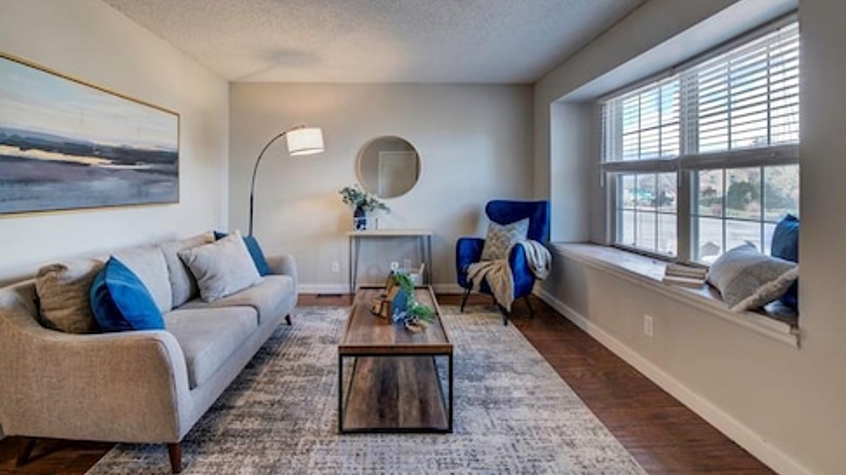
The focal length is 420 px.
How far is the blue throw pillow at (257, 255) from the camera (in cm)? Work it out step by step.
Edges: (248, 235), (267, 275)
True span ~ 36.3 cm
Span in pixels = sqrt((267 - 248)**2 + (275 - 235)**2) = 44 px
Distance = focal length * true span / span in pixels = 420 * 36.3 / 44 = 346.5 cm
